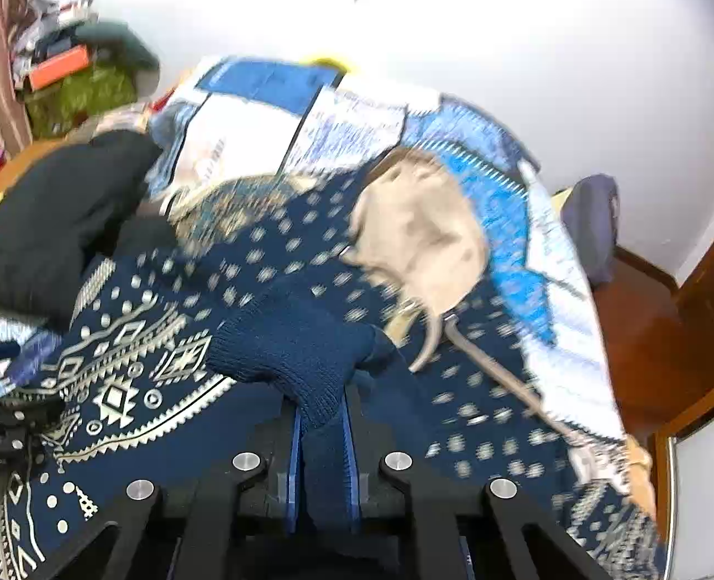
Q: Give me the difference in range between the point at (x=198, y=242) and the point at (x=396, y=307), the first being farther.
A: 9.0 centimetres.
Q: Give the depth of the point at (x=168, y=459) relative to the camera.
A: 15.8 centimetres.
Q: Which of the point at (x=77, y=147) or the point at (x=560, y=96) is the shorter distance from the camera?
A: The point at (x=77, y=147).
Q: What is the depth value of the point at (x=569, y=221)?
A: 116.6 centimetres.
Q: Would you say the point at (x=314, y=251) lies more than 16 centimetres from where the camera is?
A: Yes.
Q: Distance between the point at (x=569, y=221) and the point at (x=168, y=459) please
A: 145.2 centimetres.
